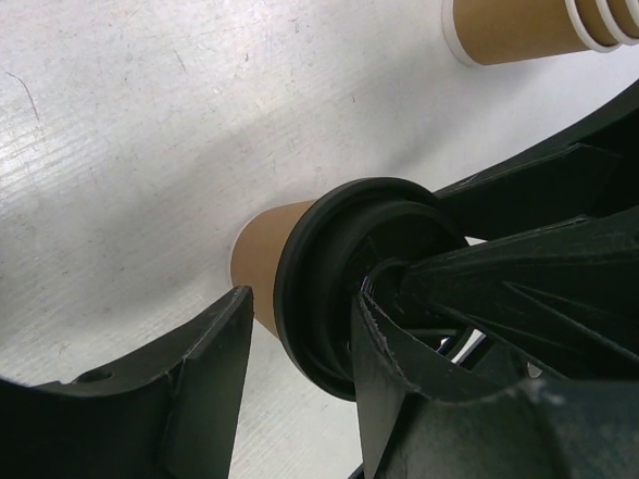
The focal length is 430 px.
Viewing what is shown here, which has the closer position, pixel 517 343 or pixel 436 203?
pixel 517 343

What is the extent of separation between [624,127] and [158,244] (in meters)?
0.197

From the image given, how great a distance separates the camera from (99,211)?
194 mm

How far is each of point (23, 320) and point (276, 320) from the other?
0.118 meters

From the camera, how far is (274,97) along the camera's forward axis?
0.237 m

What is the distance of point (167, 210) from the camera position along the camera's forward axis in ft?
0.692

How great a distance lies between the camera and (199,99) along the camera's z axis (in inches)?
8.45

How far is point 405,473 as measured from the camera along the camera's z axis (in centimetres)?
6.3

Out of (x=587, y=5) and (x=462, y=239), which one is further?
(x=587, y=5)

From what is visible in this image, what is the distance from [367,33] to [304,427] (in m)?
0.251

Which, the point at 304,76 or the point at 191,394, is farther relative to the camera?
the point at 304,76

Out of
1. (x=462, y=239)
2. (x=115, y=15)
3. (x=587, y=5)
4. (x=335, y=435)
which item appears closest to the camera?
(x=462, y=239)

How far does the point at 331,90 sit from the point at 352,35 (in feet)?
0.123

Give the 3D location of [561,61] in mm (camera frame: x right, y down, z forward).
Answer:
(217, -160, 387)

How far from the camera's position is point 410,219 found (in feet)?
0.503

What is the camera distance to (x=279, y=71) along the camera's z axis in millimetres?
237

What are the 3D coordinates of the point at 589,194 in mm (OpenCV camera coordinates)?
(102, -17, 161)

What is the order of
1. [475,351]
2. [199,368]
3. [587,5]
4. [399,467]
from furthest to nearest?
[475,351], [587,5], [199,368], [399,467]

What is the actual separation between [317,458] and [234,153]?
0.661ft

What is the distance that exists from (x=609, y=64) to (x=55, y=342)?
0.527 metres

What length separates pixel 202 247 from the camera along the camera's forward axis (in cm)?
22.2

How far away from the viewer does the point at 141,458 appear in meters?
0.059

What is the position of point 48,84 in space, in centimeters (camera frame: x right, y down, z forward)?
(-11.5, -6.6, 17.9)
